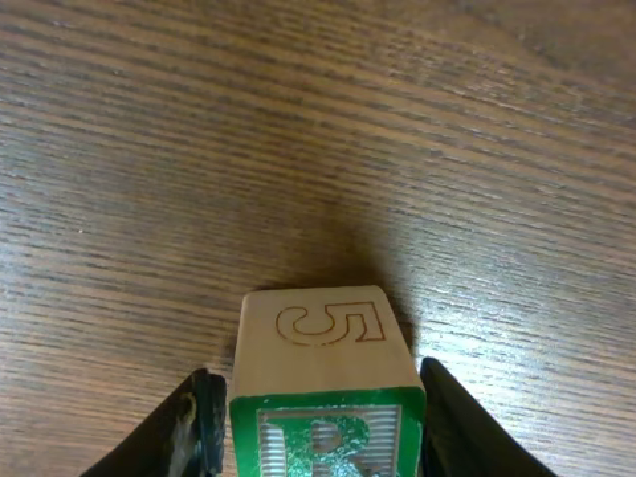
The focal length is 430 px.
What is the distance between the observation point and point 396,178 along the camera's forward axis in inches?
3.32

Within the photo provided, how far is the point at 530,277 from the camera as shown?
96mm

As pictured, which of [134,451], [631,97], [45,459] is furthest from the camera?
[45,459]

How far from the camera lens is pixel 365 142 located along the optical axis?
0.08 m

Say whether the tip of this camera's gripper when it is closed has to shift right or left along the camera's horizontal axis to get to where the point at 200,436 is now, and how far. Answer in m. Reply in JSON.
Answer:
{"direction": "left", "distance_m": 0.018}

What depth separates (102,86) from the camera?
7.4 centimetres

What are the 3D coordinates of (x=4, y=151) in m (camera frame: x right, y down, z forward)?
(-0.058, -0.016, 0.077)

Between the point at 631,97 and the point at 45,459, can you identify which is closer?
the point at 631,97

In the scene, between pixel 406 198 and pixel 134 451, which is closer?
pixel 134 451

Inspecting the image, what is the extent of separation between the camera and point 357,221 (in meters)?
0.09

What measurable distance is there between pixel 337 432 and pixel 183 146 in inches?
2.25

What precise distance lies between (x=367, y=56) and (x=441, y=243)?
0.04 metres

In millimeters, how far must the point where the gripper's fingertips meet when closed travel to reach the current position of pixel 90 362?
48

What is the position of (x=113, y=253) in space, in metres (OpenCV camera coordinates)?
(-0.042, 0.003, 0.086)

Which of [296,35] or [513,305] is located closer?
[296,35]

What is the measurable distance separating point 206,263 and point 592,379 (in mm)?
99

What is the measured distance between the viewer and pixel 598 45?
3.06 inches

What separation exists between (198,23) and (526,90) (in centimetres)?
6.0

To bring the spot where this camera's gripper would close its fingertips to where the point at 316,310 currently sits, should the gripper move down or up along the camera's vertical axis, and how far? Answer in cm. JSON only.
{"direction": "up", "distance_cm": 2.0}

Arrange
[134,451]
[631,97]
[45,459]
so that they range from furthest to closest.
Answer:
1. [45,459]
2. [631,97]
3. [134,451]

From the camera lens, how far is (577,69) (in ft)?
0.26

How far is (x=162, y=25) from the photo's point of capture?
71 millimetres

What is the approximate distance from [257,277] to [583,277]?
72mm

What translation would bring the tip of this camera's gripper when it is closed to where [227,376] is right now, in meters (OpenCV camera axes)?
(-0.017, -0.001, 0.006)

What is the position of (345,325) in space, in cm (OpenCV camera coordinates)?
(0.5, 1.6, 8.2)

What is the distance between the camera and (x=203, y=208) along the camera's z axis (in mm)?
84
